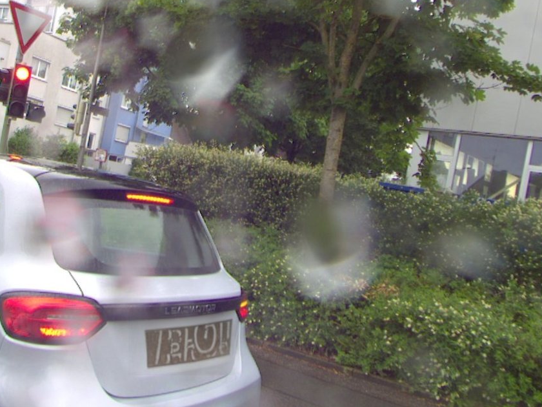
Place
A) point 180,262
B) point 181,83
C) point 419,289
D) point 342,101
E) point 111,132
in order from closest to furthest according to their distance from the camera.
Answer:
point 180,262
point 419,289
point 342,101
point 181,83
point 111,132

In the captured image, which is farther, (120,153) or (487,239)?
(120,153)

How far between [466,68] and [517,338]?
12.8ft

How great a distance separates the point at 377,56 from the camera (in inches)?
321

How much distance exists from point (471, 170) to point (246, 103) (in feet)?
31.1

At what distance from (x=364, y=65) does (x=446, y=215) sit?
2.08m

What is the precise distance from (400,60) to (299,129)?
10329mm

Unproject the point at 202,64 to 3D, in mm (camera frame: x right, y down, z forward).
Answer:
(-1597, -3095, 14665)

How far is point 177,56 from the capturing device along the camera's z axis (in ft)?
51.5

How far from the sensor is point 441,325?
600 centimetres

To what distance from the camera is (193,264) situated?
3.37 m

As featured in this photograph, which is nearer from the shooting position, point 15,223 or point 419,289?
point 15,223

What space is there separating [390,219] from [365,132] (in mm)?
15106

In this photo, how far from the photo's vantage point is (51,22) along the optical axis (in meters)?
9.77

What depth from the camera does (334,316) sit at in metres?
6.62

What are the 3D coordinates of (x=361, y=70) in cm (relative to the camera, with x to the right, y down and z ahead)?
(114, -170, 872)

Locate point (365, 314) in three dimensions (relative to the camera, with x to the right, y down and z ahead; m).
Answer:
(0.89, 1.04, 6.59)

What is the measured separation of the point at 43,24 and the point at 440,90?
6.01 metres

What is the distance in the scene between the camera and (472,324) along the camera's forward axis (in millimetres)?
5969

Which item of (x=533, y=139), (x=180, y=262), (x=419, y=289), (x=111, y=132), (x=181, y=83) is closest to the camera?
(x=180, y=262)

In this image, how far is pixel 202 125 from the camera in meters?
17.6

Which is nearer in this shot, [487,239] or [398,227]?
[487,239]

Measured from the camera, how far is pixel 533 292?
7443 millimetres
